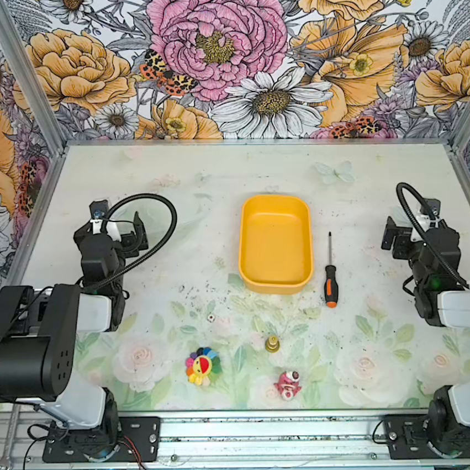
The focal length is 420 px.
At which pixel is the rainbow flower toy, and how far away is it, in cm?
(203, 365), 82.3 cm
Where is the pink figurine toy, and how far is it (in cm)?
(288, 386), 77.4 cm
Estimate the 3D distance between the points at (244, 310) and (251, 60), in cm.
61.0
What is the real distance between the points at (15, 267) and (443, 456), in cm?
99.3
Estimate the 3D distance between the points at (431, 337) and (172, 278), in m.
0.568
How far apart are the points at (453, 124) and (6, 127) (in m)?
1.220
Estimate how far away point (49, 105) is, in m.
1.172
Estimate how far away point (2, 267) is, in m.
0.994
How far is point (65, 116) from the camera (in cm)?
120.6
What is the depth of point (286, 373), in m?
0.776
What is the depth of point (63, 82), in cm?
111.7
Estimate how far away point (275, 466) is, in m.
0.731
